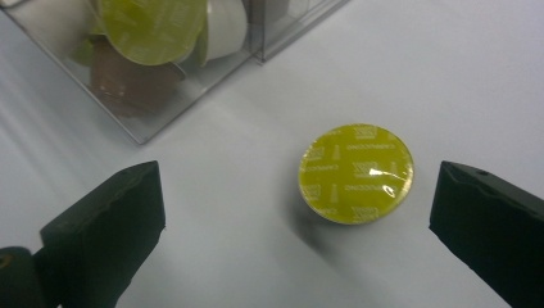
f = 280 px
More than 310 mm between the camera and the yellow-green foil lid @ column 356, row 173?
no
More than 100 mm between the camera and the spot at column 407, row 46?
yes
More than 480 mm between the camera and the spot at column 418, row 71?
no
More than 84 mm between the camera and the spot at column 220, row 31?
yes
More than 200 mm between the camera and the spot at column 222, row 199?
no
